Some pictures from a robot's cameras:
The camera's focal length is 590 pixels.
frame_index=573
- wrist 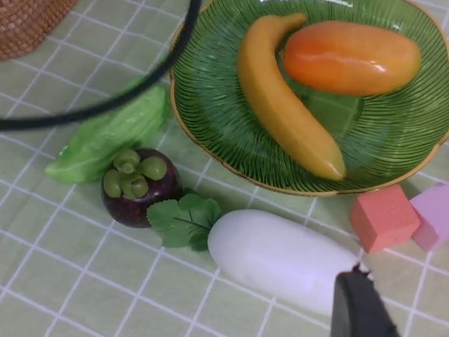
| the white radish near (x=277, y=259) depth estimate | 42.0 centimeters |
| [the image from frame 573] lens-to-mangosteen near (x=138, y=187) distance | 43.5 centimeters |
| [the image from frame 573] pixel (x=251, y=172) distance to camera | 49.5 centimeters |
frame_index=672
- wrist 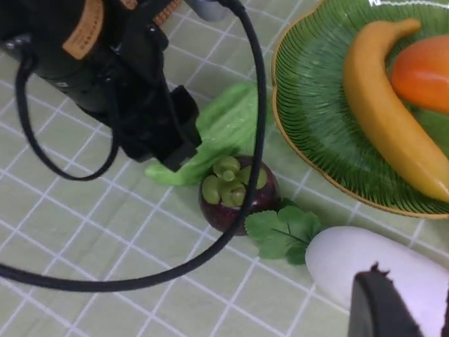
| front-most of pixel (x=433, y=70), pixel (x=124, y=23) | pixel (x=124, y=23) |
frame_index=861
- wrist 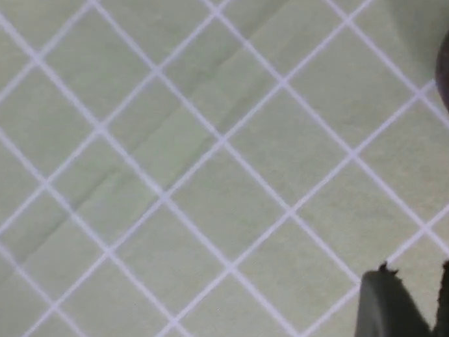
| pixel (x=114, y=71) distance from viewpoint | 29.9 centimeters |
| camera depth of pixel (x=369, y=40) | 28.7 centimeters |
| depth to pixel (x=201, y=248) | 29.7 centimeters |
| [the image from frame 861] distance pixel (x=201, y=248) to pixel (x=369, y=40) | 13.0 centimeters |
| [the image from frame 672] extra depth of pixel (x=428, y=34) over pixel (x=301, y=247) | 10.8 centimeters |
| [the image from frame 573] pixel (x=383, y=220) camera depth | 45.0 centimeters |
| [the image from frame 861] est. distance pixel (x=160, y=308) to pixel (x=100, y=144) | 8.9 centimeters |
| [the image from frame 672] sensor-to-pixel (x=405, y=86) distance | 48.7 centimeters |
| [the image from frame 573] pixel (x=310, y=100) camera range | 54.4 centimeters |
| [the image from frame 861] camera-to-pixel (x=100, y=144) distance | 30.0 centimeters |
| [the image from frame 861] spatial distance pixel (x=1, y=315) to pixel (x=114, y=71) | 14.1 centimeters |
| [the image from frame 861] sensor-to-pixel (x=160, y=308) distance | 29.9 centimeters |
